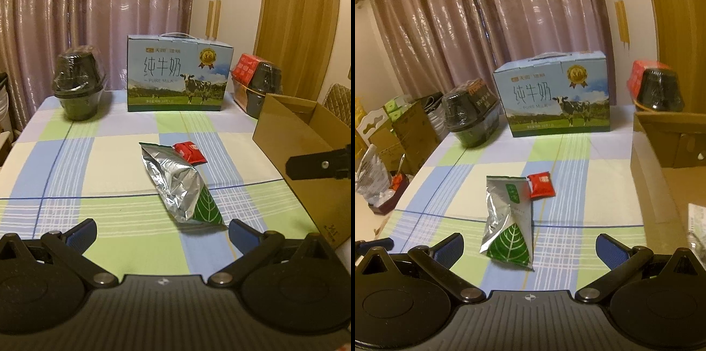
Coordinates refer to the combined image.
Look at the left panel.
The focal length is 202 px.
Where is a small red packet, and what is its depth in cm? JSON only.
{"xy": [190, 153], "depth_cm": 38.4}
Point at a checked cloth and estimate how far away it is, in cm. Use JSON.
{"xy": [103, 167], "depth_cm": 36.2}
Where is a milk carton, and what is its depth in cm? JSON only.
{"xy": [178, 78], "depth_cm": 47.7}
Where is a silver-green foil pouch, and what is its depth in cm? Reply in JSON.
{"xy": [181, 183], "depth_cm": 28.5}
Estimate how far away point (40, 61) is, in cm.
107.6
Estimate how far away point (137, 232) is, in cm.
27.3
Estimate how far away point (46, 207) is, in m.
0.284
